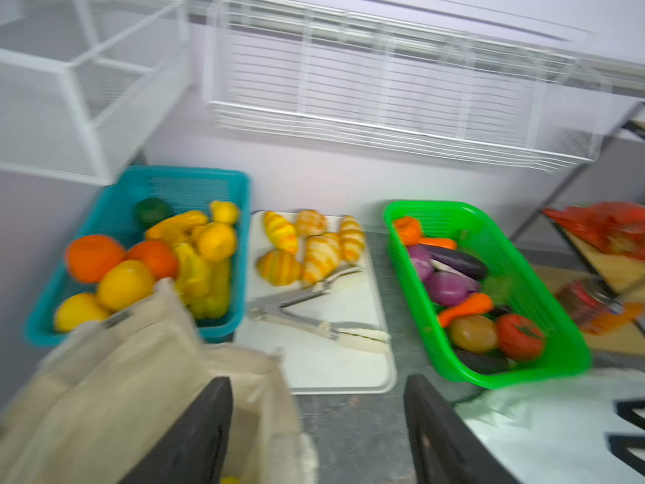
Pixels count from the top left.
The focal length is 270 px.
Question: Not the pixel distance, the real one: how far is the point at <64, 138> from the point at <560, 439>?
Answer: about 69.7 centimetres

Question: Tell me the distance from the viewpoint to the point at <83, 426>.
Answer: about 20.8 centimetres

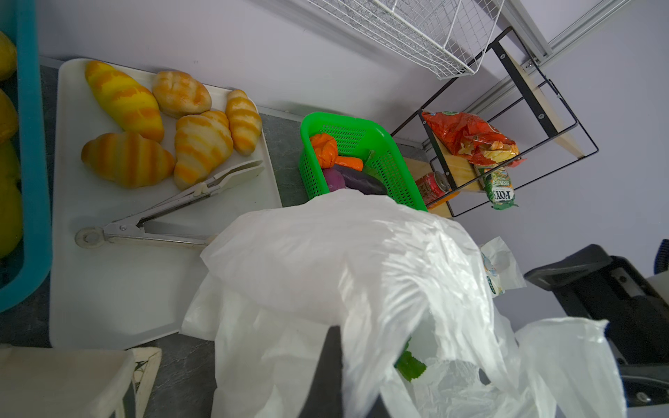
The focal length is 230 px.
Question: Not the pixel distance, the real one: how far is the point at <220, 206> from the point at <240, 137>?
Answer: about 12.2 centimetres

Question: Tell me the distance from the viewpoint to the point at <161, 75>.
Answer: about 35.9 centimetres

